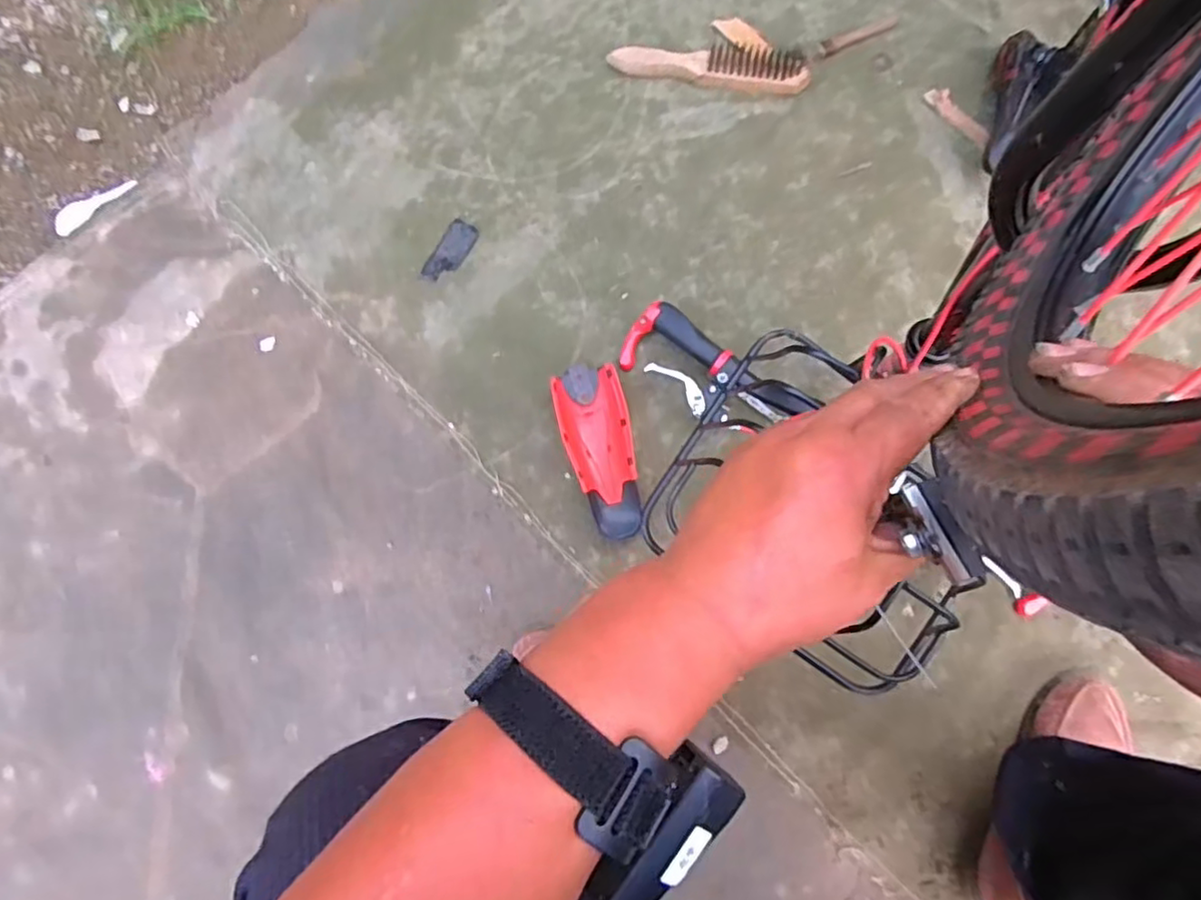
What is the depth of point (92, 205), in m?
0.824
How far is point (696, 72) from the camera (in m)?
0.833
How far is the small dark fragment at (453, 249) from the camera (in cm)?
80.4
